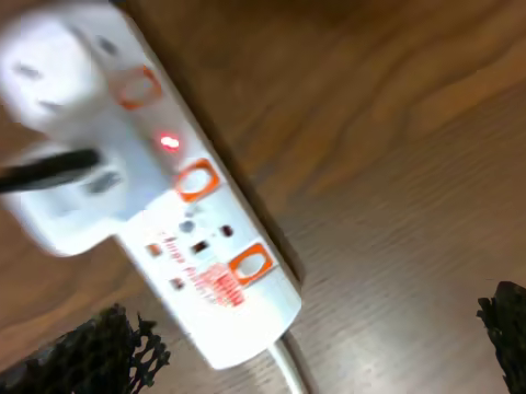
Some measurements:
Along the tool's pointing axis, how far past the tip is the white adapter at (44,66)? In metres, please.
around 0.102 m

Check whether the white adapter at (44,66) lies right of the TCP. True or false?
false

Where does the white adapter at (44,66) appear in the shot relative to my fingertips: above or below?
above

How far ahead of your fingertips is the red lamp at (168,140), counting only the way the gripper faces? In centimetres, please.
around 10.0 cm

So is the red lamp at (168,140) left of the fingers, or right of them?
left

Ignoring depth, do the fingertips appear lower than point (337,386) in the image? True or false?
false

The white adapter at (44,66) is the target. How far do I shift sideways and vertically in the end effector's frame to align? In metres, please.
left 0.119 m and up 0.058 m

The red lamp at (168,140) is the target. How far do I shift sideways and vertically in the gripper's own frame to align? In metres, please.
left 0.065 m and up 0.022 m

